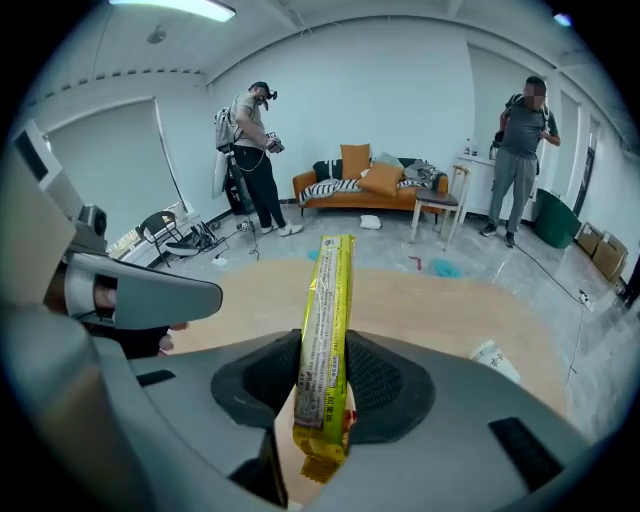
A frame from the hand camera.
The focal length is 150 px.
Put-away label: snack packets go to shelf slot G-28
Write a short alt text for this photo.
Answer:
A gripper holds a yellow packet above a light wooden surface while two people stand in the room behind it.
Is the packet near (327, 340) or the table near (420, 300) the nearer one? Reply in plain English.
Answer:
The packet is nearer.
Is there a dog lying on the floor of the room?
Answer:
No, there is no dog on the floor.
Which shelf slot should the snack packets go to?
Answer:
The snack packets should go to shelf slot G-28.
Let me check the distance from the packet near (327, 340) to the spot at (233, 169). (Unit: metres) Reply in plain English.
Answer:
About 2.83 m apart.
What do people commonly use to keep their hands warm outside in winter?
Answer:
Gloves or mittens
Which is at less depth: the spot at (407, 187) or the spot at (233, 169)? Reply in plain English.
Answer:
Should be the spot at (407, 187).
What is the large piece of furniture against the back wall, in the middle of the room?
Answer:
It is an orange-brown sofa with cushions on it.
